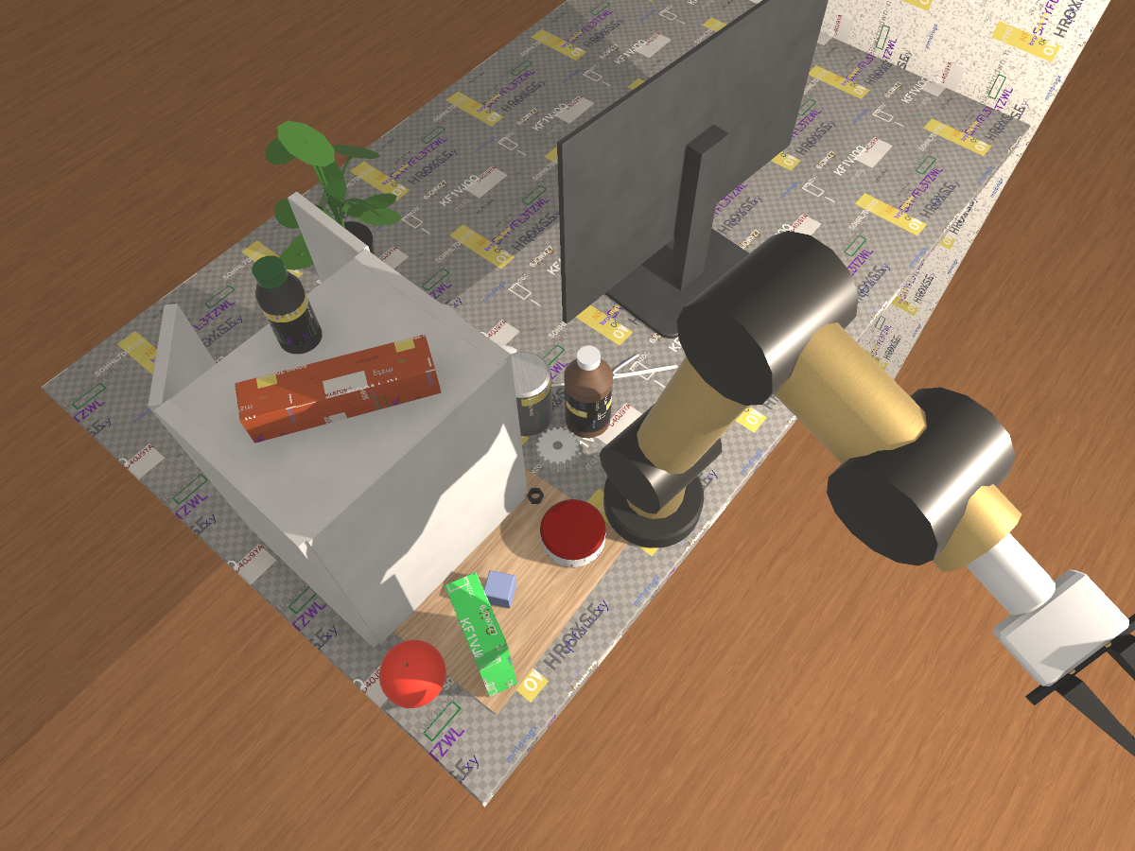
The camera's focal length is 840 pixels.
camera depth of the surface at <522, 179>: 146.1 cm
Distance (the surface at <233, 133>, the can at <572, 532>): 232.9 cm
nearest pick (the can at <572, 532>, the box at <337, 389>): the box
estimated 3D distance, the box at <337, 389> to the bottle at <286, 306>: 9.6 cm
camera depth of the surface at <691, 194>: 114.9 cm
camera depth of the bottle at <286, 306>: 81.4 cm
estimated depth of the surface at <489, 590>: 104.3 cm
